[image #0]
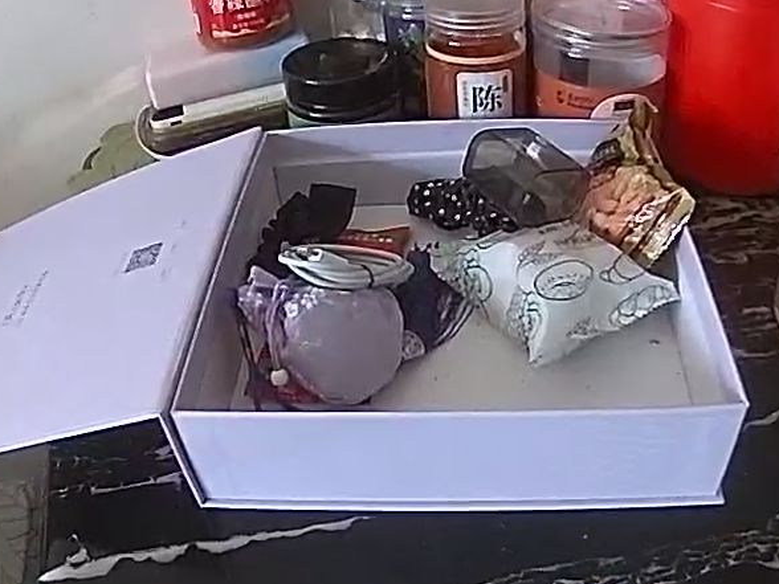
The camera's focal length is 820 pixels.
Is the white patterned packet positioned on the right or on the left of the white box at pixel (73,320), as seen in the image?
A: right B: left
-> A: right
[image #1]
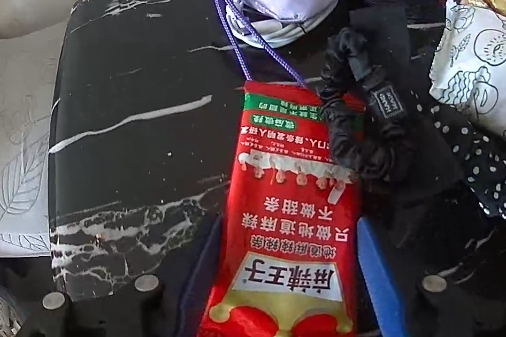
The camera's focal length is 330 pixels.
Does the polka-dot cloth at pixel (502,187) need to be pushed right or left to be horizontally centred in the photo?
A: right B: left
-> B: left
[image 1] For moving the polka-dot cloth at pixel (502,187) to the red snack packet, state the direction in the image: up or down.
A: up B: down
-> B: down
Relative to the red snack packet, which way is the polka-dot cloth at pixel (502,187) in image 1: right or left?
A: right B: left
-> A: right
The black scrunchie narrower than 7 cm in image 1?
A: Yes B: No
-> A: Yes
